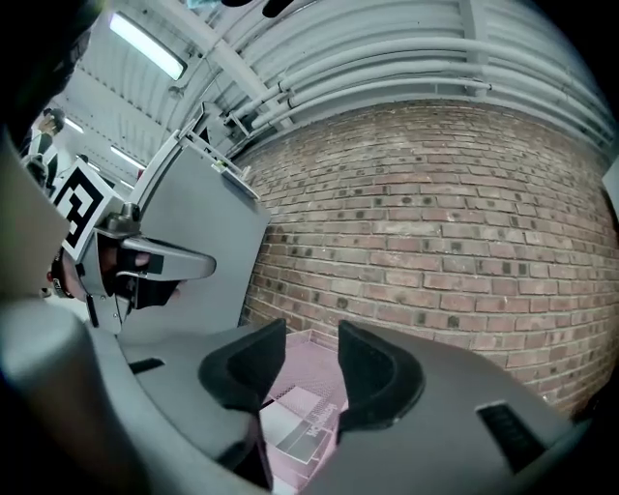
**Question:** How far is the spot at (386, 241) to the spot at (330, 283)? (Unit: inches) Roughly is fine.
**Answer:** 10 inches.

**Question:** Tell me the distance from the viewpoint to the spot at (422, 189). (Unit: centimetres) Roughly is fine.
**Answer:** 48 centimetres.

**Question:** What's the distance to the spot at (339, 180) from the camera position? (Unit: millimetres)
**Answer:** 692 millimetres.

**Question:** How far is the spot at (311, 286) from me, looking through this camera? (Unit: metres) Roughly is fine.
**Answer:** 0.57 metres.

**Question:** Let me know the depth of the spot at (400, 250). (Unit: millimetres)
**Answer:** 457 millimetres.

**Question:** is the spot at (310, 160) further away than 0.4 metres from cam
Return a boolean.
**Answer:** True

